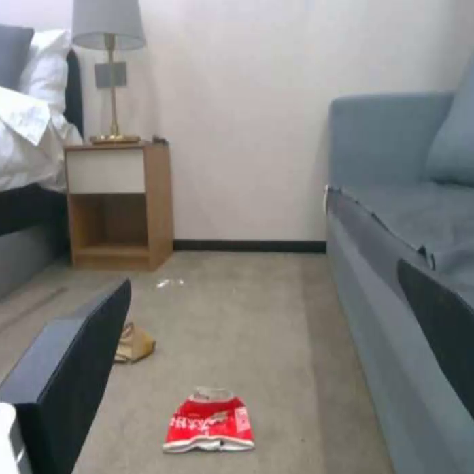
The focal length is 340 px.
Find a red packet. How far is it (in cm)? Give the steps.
Location: (209, 420)
Edge pixels: (170, 420), (249, 417)
Span in the image = √((249 − 170)² + (420 − 417)²) = 79 px
Real span ≈ 15.5 cm
Depth = focal length × real span ÷ span in the image = 340 × 15.5 ÷ 79 = 66.7 cm
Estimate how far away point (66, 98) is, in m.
1.709
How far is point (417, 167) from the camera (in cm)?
143.0
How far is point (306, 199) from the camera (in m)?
1.720
